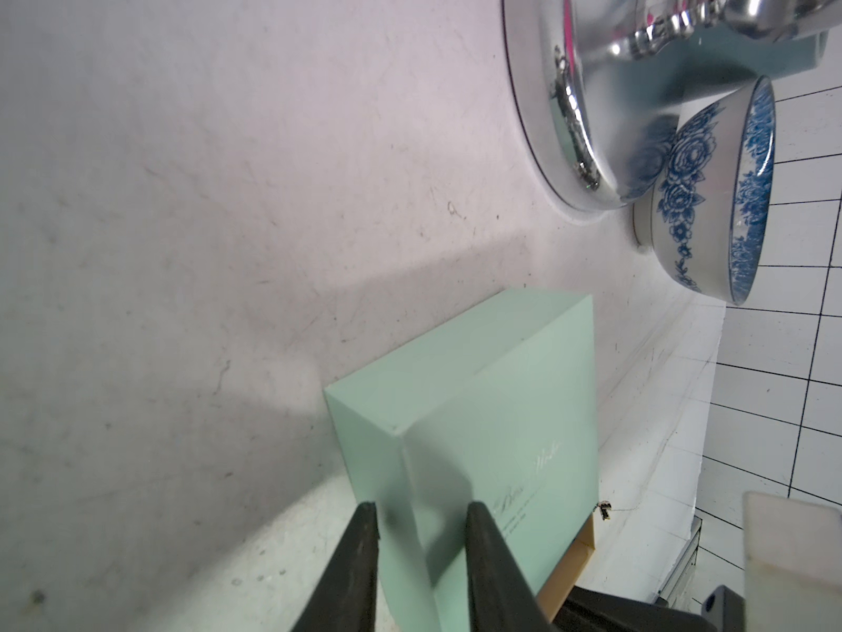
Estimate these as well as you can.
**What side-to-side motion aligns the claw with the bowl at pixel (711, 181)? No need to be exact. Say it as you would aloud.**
Sixteen centimetres right.

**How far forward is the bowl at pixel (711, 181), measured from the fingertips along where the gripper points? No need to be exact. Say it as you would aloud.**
Thirteen centimetres.

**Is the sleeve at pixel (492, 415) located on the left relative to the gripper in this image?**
No.

